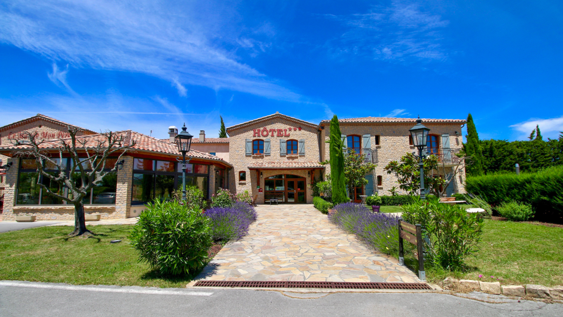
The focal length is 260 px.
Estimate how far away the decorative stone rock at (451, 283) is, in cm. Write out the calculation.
Endpoints: (441, 281), (458, 284)
Physical span ≈ 27.9 cm
Span in pixels = √((458 - 441)² + (284 - 281)²) = 17 px
Depth = focal length × physical span / span in pixels = 260 × 27.9 / 17 = 426.7 cm
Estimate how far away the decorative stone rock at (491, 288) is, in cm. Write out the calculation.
Endpoints: (480, 287), (501, 287)
Physical span ≈ 31.9 cm
Span in pixels = 501 - 480 = 21 px
Depth = focal length × physical span / span in pixels = 260 × 31.9 / 21 = 395.0 cm
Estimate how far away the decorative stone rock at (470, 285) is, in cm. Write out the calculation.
Endpoints: (458, 283), (479, 285)
Physical span ≈ 33.0 cm
Span in pixels = √((479 - 458)² + (285 - 283)²) = 21 px
Depth = focal length × physical span / span in pixels = 260 × 33.0 / 21 = 408.6 cm
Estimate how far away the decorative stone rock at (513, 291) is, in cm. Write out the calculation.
Endpoints: (502, 291), (525, 291)
Physical span ≈ 34.0 cm
Span in pixels = 525 - 502 = 23 px
Depth = focal length × physical span / span in pixels = 260 × 34.0 / 23 = 384.3 cm
